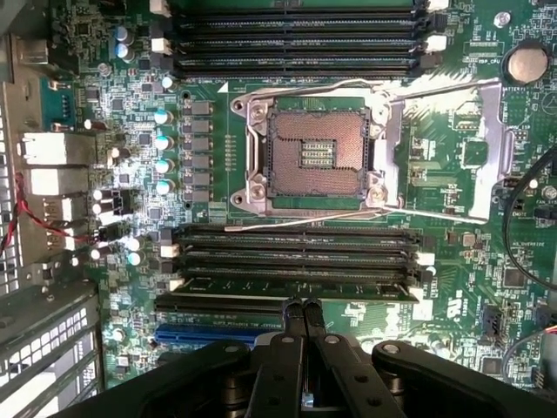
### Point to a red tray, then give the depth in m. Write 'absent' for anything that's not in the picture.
absent

### Determine the physical width of the empty processor socket. (in m) Reply in plain English. Write 'absent' for anything that's not in the picture.
The empty processor socket measures 0.056 metres across.

### Guess how far the ram near column 296, row 285 is from the lens. (in m) Reply in plain English. Write 'absent' for anything that's not in the picture.
The distance from the camera to the ram near column 296, row 285 comes out to 0.209 metres.

